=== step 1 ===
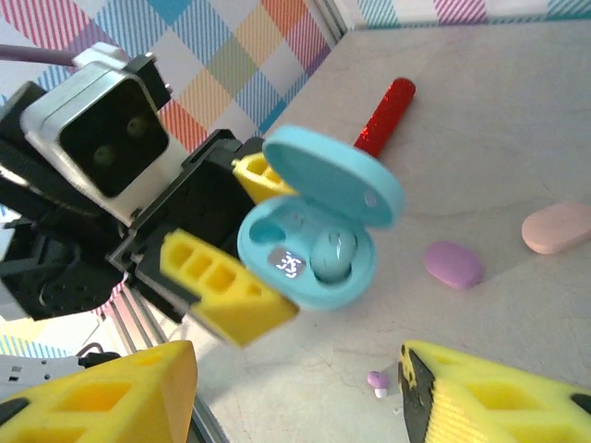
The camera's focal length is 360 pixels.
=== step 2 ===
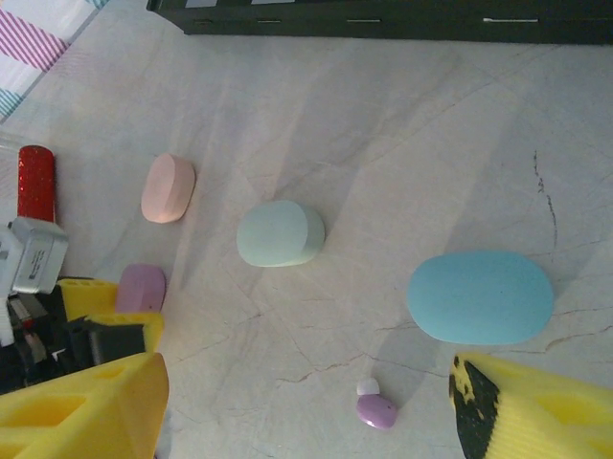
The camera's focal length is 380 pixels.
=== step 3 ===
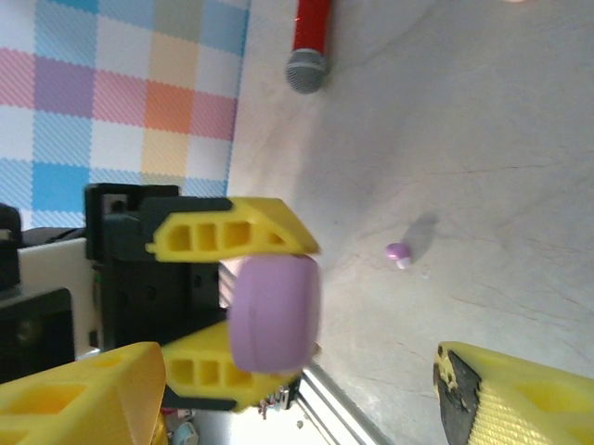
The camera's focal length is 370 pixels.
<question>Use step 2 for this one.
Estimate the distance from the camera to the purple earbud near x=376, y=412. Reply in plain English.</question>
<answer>About 19 centimetres from the camera.</answer>
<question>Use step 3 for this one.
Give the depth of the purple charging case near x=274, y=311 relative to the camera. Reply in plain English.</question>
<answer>I'd say 12 centimetres.</answer>
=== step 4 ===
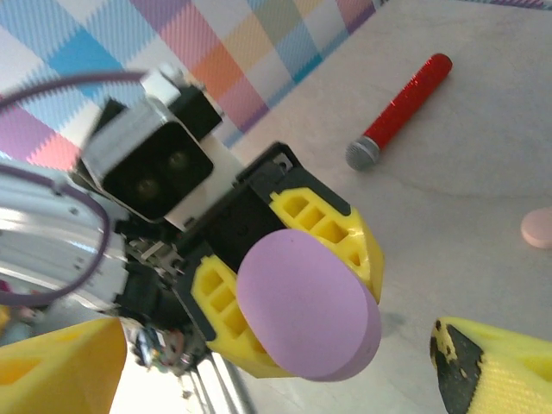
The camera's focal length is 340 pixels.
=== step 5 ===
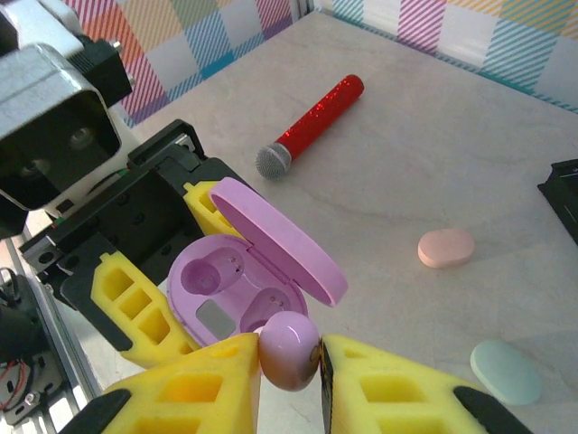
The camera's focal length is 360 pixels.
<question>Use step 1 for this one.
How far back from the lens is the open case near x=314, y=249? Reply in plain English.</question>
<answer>It's 14 centimetres away.</answer>
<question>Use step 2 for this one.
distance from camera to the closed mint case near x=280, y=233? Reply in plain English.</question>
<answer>About 23 centimetres.</answer>
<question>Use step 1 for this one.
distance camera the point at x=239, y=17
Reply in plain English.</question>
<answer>Around 70 centimetres.</answer>
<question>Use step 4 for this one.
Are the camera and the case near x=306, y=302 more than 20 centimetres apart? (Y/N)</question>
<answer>N</answer>
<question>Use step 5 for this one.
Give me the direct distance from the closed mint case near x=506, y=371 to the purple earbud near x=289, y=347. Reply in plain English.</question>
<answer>Somewhere around 33 centimetres.</answer>
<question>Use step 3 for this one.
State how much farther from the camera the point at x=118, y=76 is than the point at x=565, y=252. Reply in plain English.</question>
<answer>44 centimetres more distance.</answer>
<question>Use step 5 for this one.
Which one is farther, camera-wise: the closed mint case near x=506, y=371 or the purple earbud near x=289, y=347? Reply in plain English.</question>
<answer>The closed mint case is further away.</answer>
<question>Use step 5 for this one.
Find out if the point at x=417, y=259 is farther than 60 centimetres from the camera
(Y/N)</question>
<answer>N</answer>
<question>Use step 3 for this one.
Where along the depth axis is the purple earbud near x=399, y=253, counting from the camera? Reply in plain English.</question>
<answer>Approximately 32 centimetres.</answer>
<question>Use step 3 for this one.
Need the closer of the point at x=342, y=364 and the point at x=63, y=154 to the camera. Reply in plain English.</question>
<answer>Closer: the point at x=342, y=364</answer>
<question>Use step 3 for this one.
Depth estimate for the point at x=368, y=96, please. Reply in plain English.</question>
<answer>Estimated at 38 centimetres.</answer>
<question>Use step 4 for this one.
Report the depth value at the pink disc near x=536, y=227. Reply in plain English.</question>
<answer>I'd estimate 35 centimetres.</answer>
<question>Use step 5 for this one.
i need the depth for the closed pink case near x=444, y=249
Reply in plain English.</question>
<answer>Estimated at 40 centimetres.</answer>
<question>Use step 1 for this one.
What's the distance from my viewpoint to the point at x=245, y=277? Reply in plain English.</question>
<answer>Roughly 14 centimetres from the viewpoint.</answer>
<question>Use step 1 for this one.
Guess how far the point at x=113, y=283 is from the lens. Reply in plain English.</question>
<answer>Roughly 27 centimetres.</answer>
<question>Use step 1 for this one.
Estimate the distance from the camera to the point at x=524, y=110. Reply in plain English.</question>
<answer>Estimated at 45 centimetres.</answer>
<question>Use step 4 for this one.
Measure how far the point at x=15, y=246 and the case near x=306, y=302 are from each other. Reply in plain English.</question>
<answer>Straight line: 36 centimetres.</answer>
